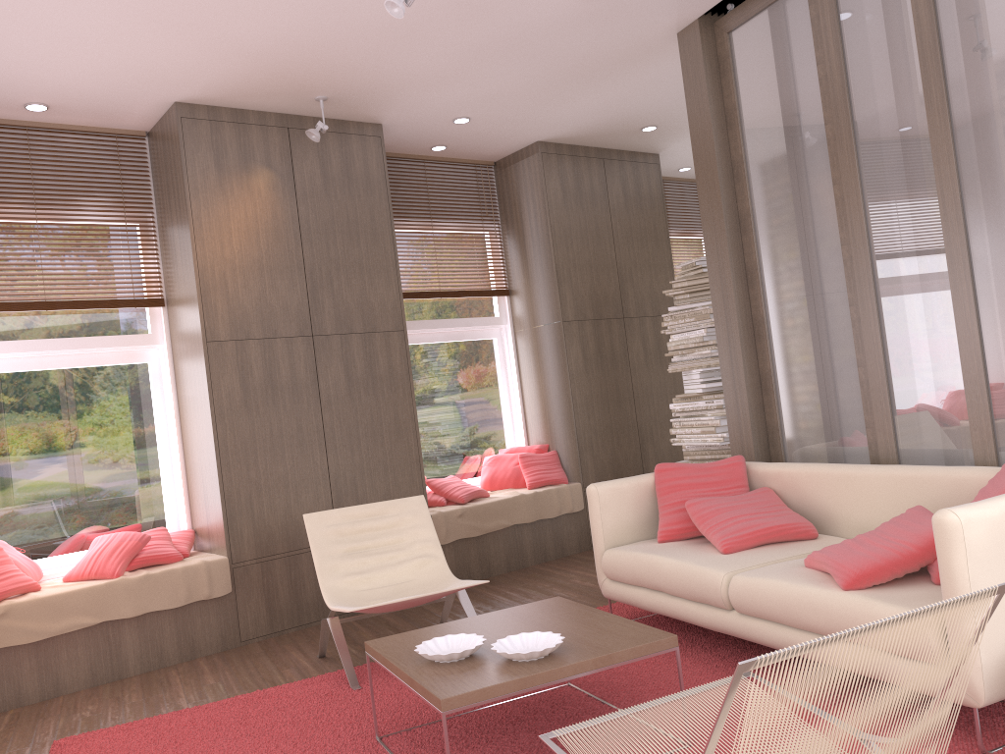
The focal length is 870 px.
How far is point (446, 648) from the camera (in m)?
2.971
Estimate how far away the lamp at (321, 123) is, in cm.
538.3
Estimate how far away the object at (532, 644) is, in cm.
289.6
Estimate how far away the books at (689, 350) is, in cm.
627.1
